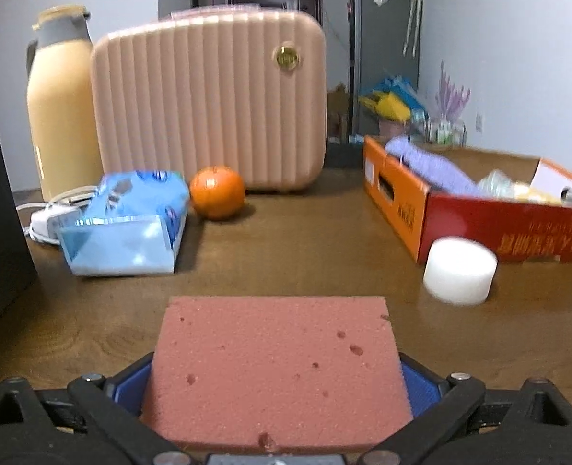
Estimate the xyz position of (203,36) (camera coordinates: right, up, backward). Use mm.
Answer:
(-96, 237, -377)

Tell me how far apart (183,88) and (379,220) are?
0.932 ft

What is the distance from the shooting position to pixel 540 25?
1.004m

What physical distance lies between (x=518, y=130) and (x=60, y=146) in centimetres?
165.7

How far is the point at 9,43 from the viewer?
84.71 inches

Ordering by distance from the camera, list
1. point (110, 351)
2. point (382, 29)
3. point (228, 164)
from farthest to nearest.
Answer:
point (382, 29) > point (228, 164) > point (110, 351)

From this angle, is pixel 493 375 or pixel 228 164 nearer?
pixel 493 375

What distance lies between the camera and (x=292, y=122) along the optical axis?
42.5cm

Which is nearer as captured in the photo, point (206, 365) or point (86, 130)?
point (206, 365)

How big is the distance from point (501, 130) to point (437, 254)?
62.87 inches

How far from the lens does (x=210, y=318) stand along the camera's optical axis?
0.143 metres

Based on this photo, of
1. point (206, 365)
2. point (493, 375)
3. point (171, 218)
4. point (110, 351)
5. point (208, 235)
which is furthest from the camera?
point (208, 235)

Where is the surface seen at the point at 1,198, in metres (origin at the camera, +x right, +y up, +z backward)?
(-0.251, 0.037, -0.244)

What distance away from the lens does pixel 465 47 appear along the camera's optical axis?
1.760 metres

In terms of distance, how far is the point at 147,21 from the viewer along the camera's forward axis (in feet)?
7.199

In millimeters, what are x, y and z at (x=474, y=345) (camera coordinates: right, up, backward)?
(135, -77, -220)

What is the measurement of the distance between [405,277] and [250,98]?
272mm

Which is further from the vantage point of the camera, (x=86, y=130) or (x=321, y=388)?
(x=86, y=130)

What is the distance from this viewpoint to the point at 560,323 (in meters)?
0.233

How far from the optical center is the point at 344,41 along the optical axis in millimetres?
4201

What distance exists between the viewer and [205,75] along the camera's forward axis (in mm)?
400

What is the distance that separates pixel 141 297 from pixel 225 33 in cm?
31.1

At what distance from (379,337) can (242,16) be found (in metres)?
0.389
